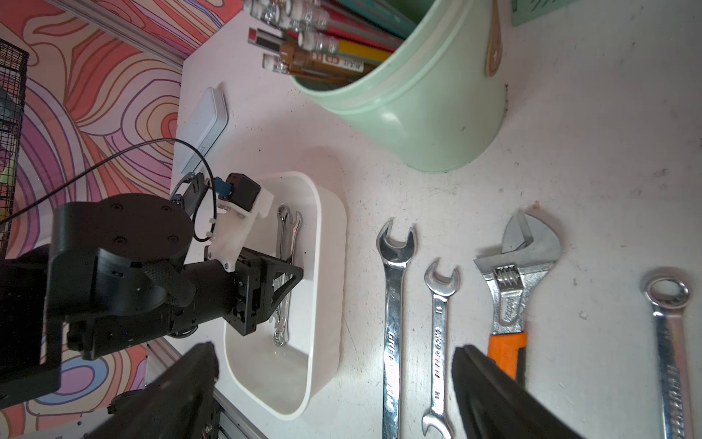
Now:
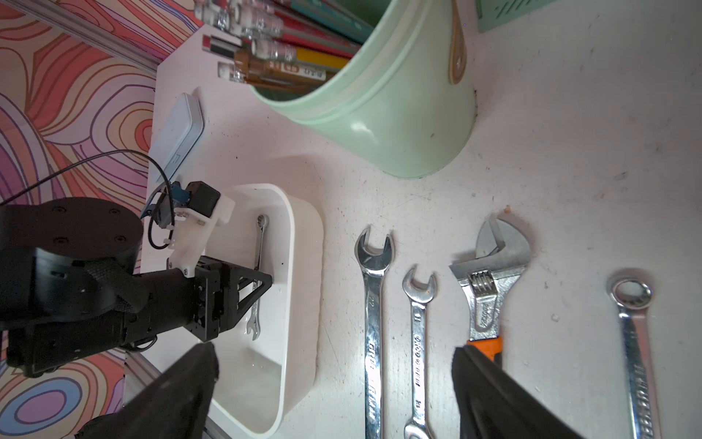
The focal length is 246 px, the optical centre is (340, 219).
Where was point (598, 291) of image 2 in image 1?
[631, 289]
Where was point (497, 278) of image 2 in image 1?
[523, 273]
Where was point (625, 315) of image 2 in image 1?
[660, 314]
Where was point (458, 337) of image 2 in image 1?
[480, 330]
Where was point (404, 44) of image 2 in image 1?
[447, 36]
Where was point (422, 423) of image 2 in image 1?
[441, 413]
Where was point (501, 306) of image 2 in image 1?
[526, 301]
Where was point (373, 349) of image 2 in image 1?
[392, 339]
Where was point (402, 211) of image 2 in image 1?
[425, 205]
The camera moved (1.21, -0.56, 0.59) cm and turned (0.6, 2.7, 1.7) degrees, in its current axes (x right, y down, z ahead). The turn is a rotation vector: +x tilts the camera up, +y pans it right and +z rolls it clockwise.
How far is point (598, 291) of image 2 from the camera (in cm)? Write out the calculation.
Match in image 1: (631, 289)
Lens distortion: small
Without the rotation = (631, 289) rotated by (-0.6, -2.7, -1.7) degrees = (607, 280)
Parallax in y = 280 - 291 = -11 px
Pixels from centre = 280 - 219 = 61 px
Depth = (focal length * move down - pixels from centre * move ahead) / parallax = (246 * (-0.56) - 61 * 0.59) / (-11) = (-137.76 - 35.99) / (-11) = -173.75 / (-11) = 15.8 cm
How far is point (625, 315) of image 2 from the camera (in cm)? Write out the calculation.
Match in image 1: (660, 314)
Lens distortion: small
Without the rotation = (660, 314) rotated by (-0.6, -2.7, -1.7) degrees = (634, 303)
Parallax in y = 303 - 315 = -12 px
Pixels from centre = 303 - 219 = 84 px
Depth = (focal length * move down - pixels from centre * move ahead) / parallax = (246 * (-0.56) - 84 * 0.59) / (-12) = (-137.76 - 49.56) / (-12) = -187.32 / (-12) = 15.6 cm
